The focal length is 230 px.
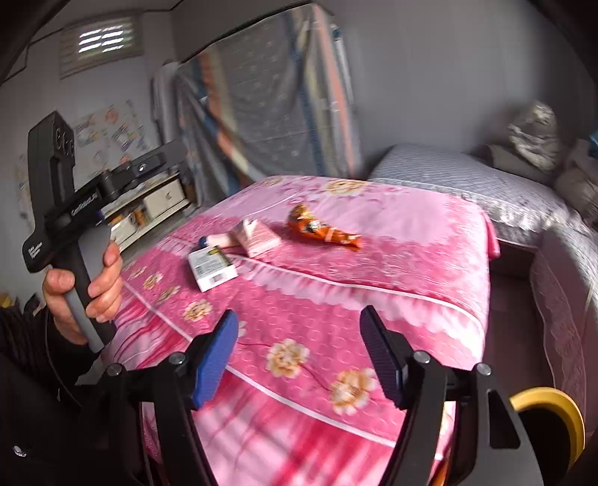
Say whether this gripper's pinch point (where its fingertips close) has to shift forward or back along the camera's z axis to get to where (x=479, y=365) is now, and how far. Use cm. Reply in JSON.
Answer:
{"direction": "back", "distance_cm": 6.8}

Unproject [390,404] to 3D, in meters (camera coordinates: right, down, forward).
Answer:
(0.084, 0.138, 0.166)

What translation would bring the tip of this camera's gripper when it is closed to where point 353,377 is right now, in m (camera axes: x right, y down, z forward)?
(0.053, 0.084, 0.069)

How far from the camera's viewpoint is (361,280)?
0.31 meters

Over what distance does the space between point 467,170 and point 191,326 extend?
1.46 metres

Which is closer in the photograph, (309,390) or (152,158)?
(152,158)

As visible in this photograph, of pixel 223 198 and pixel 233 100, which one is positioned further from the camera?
pixel 223 198

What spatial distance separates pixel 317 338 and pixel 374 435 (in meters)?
0.13

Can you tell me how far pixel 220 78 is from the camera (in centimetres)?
136.2

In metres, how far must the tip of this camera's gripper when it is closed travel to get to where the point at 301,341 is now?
0.14

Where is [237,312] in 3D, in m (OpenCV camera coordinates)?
(-0.085, 0.080, 0.304)

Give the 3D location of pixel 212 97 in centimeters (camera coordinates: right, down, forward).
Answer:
(-72.9, -132.6, 149.8)

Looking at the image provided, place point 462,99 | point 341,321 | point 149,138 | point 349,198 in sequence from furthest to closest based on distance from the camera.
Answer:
1. point 149,138
2. point 462,99
3. point 349,198
4. point 341,321

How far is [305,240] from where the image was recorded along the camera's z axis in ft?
1.41

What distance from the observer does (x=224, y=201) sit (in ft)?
2.27

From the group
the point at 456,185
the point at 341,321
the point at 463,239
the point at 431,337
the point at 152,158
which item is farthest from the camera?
the point at 456,185

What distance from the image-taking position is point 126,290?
0.39 meters

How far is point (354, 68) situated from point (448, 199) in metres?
1.62

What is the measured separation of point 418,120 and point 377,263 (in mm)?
1708

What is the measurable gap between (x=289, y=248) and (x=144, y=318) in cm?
29.2

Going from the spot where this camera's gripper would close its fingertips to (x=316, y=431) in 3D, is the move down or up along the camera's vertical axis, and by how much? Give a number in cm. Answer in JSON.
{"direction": "down", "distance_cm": 12.0}

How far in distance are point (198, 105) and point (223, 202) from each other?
63.86 inches

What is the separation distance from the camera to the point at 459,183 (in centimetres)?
82.9

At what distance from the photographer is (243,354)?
0.802ft

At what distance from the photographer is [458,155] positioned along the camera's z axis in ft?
4.11

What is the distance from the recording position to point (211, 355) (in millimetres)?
83

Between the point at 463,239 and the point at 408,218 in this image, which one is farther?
the point at 408,218
